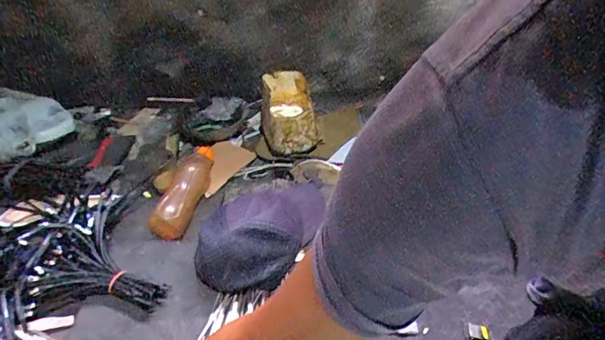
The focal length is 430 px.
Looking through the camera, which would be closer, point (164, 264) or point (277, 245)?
point (277, 245)

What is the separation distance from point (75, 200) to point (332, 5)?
2.270 ft

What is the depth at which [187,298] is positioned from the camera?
2.388 feet

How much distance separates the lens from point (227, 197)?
0.860m

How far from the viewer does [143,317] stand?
68.9 cm

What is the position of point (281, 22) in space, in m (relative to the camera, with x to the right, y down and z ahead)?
(-0.054, -0.377, 1.093)

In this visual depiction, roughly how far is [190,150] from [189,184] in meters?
0.216

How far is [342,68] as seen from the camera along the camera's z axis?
3.402ft

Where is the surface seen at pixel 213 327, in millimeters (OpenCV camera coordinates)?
(-137, 242, 658)

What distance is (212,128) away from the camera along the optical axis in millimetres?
1002

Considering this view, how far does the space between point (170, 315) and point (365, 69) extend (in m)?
0.696

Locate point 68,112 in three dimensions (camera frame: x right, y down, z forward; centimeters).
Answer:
(-61.2, -15.0, 111.8)

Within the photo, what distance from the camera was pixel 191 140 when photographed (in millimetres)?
988

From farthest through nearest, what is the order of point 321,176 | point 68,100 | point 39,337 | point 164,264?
point 68,100
point 321,176
point 164,264
point 39,337

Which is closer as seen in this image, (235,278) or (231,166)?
(235,278)

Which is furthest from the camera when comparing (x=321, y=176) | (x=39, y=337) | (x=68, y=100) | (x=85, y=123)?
(x=68, y=100)

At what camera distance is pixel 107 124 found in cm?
112.9

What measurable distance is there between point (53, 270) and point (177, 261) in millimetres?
195

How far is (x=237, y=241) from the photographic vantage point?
66.1 centimetres

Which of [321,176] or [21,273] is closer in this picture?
[21,273]

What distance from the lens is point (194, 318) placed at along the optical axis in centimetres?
69.2

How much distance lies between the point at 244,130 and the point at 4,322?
601mm

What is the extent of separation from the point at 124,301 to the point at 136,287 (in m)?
0.053
